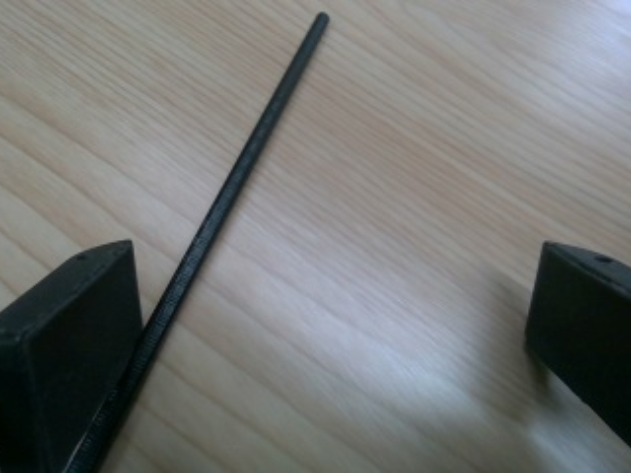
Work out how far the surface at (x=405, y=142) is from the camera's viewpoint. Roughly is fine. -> ~5 in
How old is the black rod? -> Can't tell from the photo
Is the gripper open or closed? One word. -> Open
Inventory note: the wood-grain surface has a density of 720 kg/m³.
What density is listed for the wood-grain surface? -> The wood-grain surface's listed density is 720 kg/m³.
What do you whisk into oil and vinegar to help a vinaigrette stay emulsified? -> Mustard
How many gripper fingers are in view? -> Two
